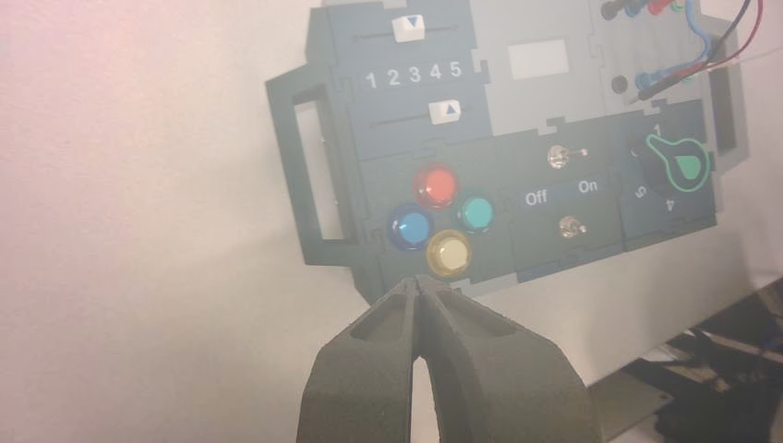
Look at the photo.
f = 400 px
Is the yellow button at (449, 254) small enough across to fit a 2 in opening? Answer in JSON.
{"result": true}
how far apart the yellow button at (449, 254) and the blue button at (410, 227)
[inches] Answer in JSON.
{"result_in": 1.3}
